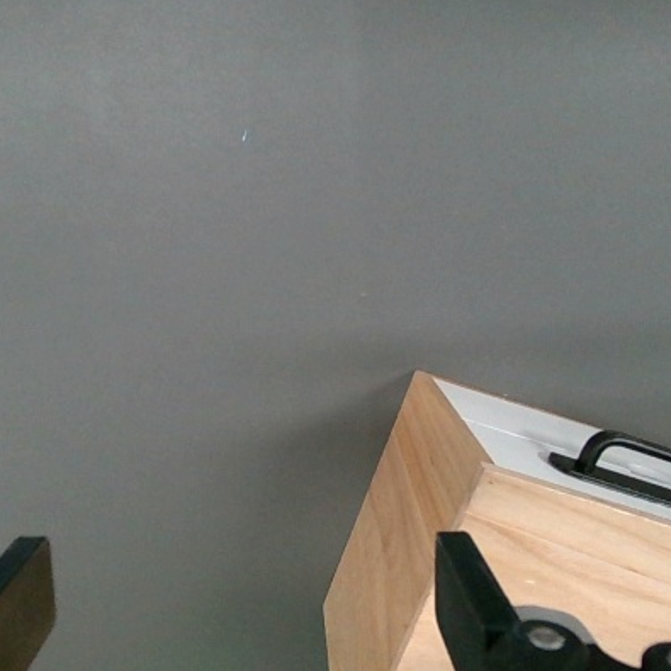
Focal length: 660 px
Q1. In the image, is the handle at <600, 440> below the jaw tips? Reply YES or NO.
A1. NO

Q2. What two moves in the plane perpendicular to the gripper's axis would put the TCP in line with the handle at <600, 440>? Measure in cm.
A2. Right by 22.1 centimeters / down by 3.8 centimeters

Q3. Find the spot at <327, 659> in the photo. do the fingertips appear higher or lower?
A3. Higher

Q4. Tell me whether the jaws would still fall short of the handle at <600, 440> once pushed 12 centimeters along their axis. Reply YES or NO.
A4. YES

